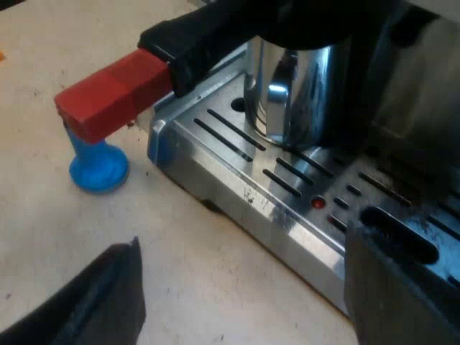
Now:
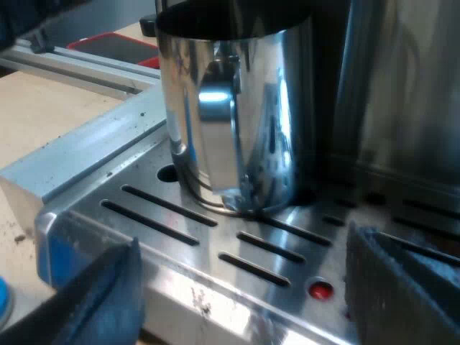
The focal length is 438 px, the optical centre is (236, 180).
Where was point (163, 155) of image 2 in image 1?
[237, 88]
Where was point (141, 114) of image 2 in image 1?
hidden
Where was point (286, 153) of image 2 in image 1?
[319, 112]
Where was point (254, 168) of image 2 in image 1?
[296, 119]
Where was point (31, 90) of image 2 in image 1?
out of view
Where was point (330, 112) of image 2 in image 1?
[359, 82]
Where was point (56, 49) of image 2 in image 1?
out of view
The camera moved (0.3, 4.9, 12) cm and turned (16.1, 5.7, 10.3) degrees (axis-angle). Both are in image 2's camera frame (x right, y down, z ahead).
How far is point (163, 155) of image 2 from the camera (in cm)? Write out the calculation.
In image 1: (237, 88)
Lens distortion: small
Without the rotation = (237, 88) rotated by (-16.1, -5.7, -10.3) degrees = (188, 217)
Disparity in y = 217 - 155 = 62 px
Pixels from centre = 217 - 180 = 37 px
Depth = (focal length * move down - pixels from centre * move ahead) / disparity = (438 * 4.9 - 37 * 12) / 62 = (2146.2 - 444) / 62 = 1702.2 / 62 = 27.5 cm
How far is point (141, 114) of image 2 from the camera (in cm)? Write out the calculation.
In image 1: hidden, so can't triangulate
Depth by eye: about 33.8 cm
